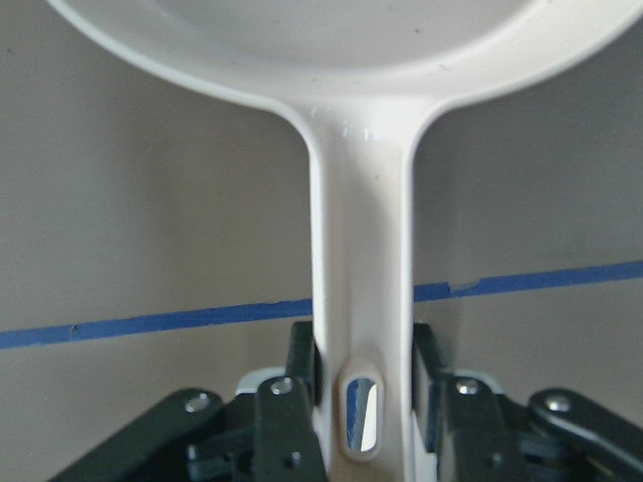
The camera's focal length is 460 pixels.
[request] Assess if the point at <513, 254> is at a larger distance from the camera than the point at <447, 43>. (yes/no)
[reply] Yes.
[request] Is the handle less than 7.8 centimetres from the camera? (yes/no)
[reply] No.
